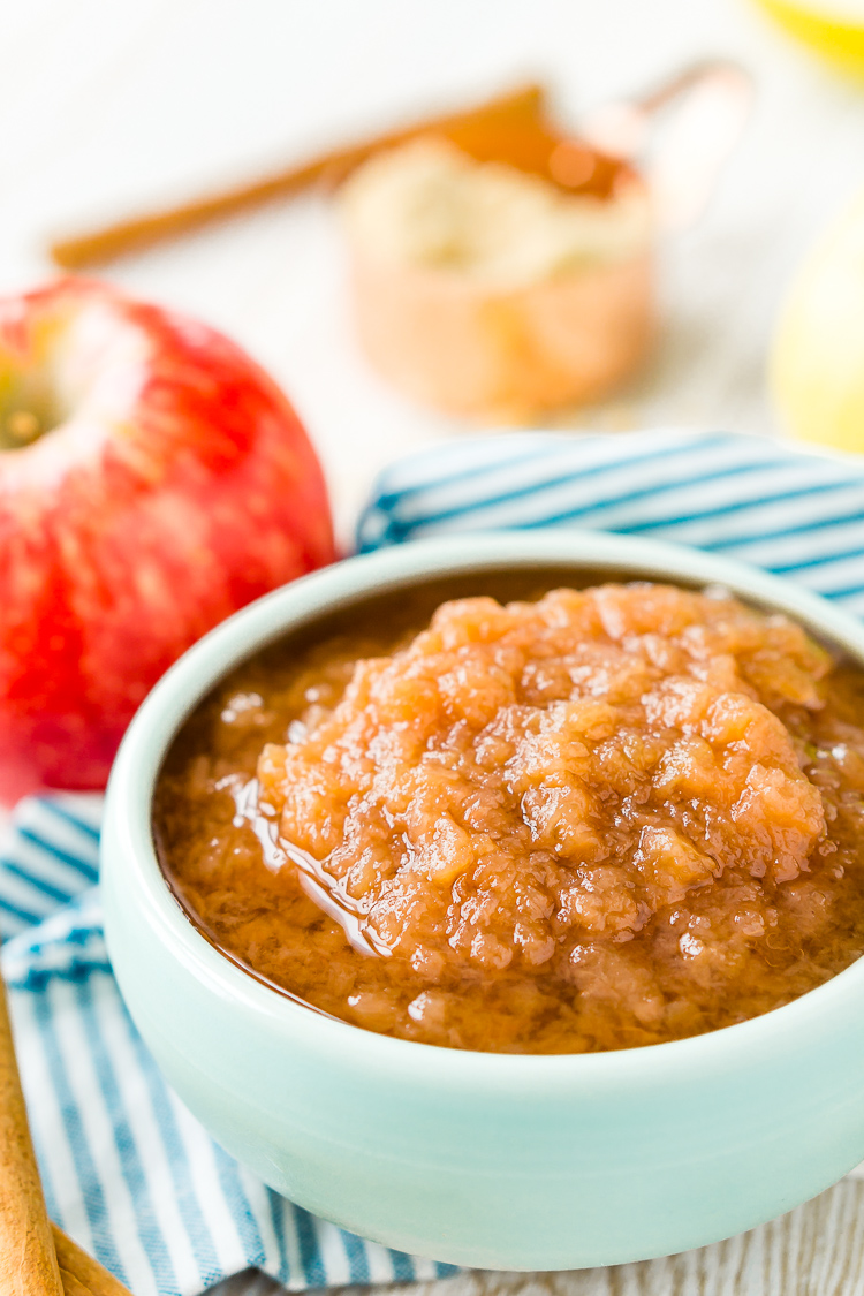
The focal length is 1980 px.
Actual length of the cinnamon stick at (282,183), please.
0.135 metres
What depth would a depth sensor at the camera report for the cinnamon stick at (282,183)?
0.529 metres
